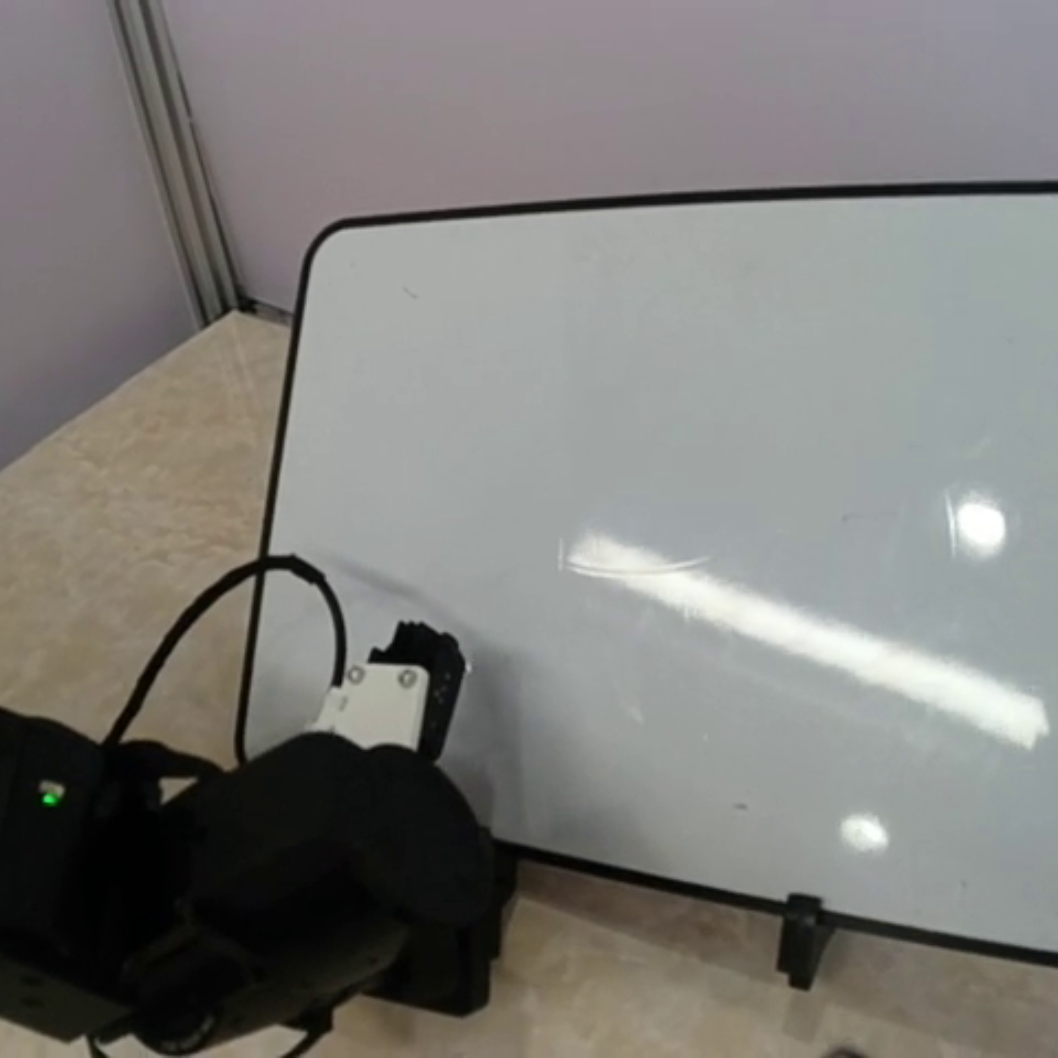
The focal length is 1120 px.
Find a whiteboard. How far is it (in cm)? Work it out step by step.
Position in the image: (772, 490)
Endpoints: (716, 897), (722, 194)
Apparent size = √((722 - 716)² + (897 - 194)²) = 703 px
Real size ≈ 29.9 cm
Depth = focal length × real size / apparent size = 1120 × 29.9 / 703 = 47.6 cm
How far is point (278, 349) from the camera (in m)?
0.898
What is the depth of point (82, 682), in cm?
63.8
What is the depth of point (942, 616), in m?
0.419
